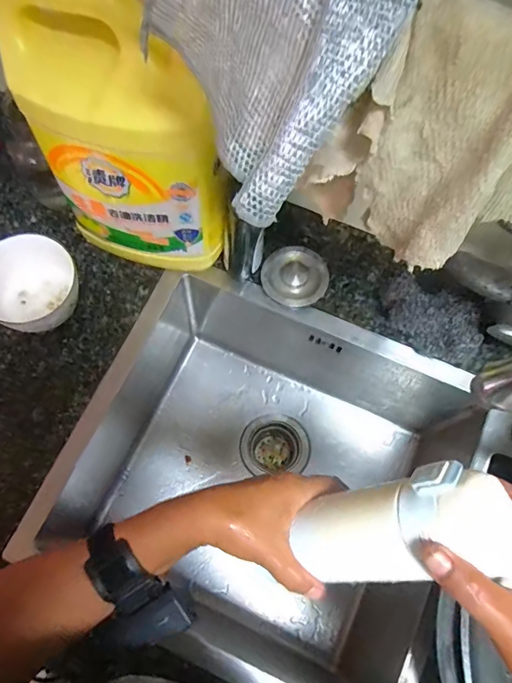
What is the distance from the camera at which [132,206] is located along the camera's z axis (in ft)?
1.609

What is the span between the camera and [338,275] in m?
0.623

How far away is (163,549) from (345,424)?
47.2 cm

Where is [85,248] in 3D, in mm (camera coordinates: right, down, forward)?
(-231, -122, 621)

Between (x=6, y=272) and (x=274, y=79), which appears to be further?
(x=6, y=272)

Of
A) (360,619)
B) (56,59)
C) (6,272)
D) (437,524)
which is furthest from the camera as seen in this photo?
(360,619)

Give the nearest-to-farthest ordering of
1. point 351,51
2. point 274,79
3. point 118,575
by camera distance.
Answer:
point 351,51
point 274,79
point 118,575

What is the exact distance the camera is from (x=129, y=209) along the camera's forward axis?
496 millimetres

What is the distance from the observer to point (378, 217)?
31.3 cm

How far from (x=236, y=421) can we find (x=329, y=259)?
0.970 ft

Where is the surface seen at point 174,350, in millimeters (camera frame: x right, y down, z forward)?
(-131, 18, 724)

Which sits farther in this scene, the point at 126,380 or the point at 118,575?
the point at 126,380

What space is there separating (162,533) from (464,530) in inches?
7.96

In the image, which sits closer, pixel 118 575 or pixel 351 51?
pixel 351 51

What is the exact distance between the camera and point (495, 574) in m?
0.269

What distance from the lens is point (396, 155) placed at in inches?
10.68

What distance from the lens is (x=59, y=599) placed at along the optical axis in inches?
11.99

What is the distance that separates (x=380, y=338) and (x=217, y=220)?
24.8 cm

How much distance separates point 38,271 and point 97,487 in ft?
0.972

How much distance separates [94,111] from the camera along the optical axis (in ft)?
1.349

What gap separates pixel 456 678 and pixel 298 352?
45.5 centimetres

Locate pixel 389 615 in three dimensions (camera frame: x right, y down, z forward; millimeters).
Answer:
(187, 388, 623)

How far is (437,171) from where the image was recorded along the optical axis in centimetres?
26.8
